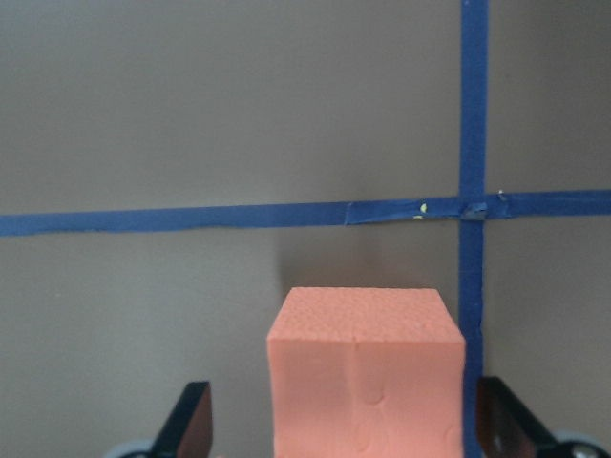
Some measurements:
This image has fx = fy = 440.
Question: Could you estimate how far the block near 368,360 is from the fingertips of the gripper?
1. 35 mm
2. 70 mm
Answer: 1

